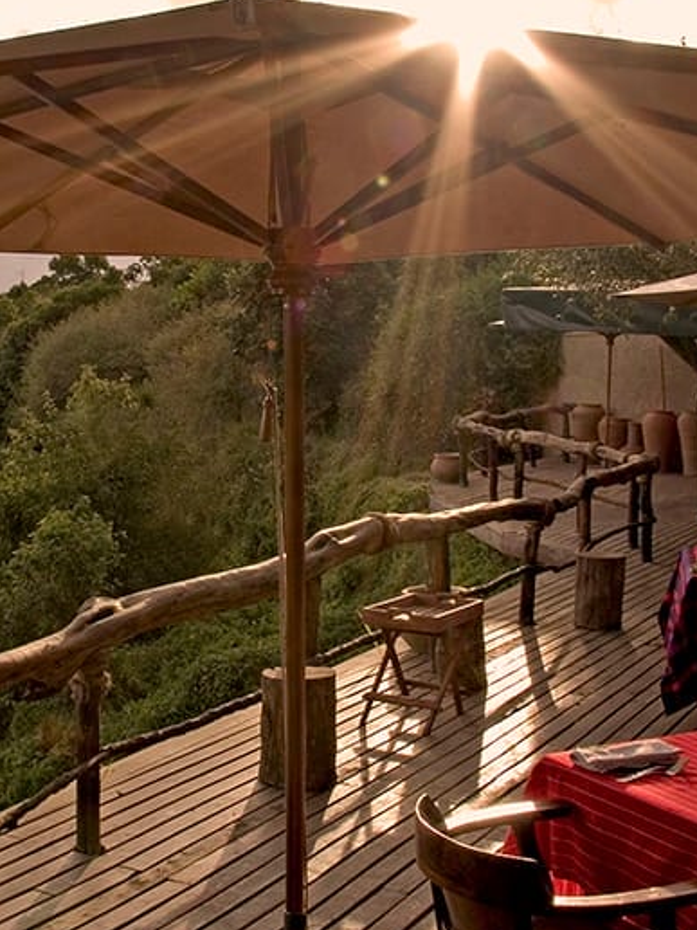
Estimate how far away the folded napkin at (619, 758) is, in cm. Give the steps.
Endpoints: (575, 765), (683, 752)
Real size ≈ 29.7 cm
Size in pixels = sqrt((683 - 575)^2 + (765 - 752)^2) = 109 px
Focal length ≈ 1160 px
Depth = focal length * real size / size in pixels = 1160 * 29.7 / 109 = 316.1 cm
